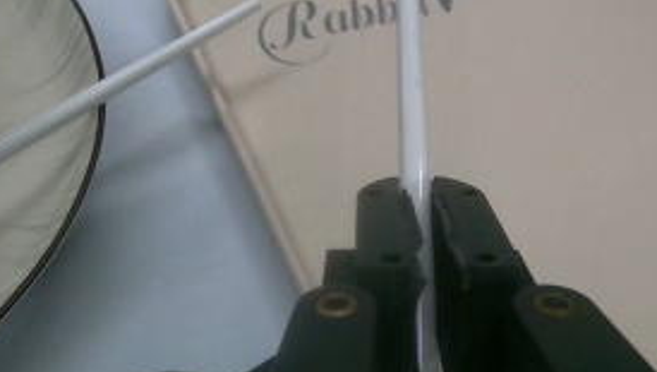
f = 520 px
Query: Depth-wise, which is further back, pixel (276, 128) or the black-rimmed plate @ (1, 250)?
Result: pixel (276, 128)
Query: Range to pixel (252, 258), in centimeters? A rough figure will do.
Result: ~17 cm
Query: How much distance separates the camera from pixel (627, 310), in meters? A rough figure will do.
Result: ~0.19 m
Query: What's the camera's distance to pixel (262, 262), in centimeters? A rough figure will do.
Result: ~17 cm
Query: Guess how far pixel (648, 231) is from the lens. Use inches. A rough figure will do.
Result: ~8 in
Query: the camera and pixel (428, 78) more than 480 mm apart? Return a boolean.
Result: false
